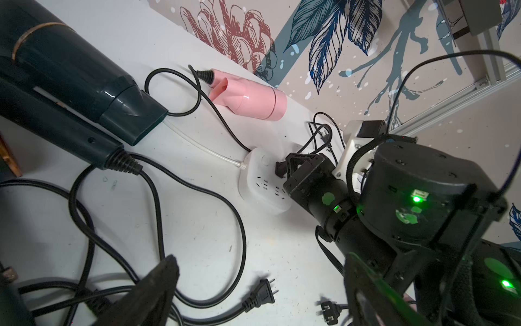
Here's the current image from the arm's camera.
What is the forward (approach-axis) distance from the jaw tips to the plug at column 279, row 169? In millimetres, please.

roughly 223 millimetres

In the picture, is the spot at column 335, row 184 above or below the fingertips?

above

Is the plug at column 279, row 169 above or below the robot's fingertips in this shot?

above

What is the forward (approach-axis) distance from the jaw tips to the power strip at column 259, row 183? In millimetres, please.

roughly 185 millimetres

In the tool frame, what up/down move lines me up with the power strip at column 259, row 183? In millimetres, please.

down by 78 millimetres

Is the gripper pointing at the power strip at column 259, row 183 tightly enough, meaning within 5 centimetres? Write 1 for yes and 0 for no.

0

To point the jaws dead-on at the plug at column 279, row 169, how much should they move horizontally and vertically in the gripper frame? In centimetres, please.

right by 3.5 centimetres, down by 7.5 centimetres

